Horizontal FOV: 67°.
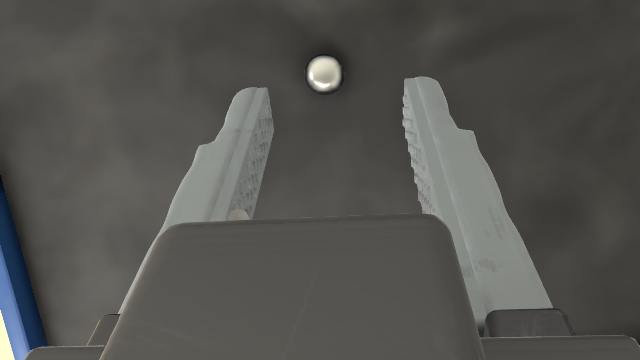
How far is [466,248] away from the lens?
9.2cm

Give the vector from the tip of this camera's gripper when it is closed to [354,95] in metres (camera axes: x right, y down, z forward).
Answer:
(0.008, -0.008, 0.028)

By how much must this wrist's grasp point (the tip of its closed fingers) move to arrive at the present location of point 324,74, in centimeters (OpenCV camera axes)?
(-0.4, -1.5, 2.0)

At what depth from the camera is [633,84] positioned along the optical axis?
0.614 ft

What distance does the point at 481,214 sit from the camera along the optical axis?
99mm

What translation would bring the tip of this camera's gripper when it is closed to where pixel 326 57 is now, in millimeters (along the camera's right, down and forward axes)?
(-3, -21, 20)

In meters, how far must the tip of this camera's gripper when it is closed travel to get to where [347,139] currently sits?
0.03

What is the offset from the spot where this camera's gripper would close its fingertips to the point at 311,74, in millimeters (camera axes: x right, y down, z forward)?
(-9, -15, 20)

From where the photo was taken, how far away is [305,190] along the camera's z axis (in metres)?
0.20

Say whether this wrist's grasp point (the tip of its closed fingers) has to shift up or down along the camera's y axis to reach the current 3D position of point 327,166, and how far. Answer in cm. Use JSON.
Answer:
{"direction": "down", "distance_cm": 2.0}

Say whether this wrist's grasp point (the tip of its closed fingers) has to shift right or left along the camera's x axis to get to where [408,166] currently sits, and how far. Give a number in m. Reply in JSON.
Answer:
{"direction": "right", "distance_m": 0.030}

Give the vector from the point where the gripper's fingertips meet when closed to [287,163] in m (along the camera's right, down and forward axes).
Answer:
(-0.019, 0.019, 0.033)

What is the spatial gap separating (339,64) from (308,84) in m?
0.01

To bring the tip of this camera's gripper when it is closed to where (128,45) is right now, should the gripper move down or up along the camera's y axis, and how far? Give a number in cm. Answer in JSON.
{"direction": "up", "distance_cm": 2.9}

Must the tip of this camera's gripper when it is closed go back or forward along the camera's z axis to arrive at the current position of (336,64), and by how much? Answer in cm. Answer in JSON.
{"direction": "forward", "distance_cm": 2.0}

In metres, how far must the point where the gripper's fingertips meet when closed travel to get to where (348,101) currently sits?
0.03

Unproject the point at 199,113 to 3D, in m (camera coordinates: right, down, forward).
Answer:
(-0.049, -0.027, 0.200)

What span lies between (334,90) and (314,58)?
0.01m

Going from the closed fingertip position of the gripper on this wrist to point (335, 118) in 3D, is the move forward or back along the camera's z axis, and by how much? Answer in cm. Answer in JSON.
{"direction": "forward", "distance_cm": 3.0}
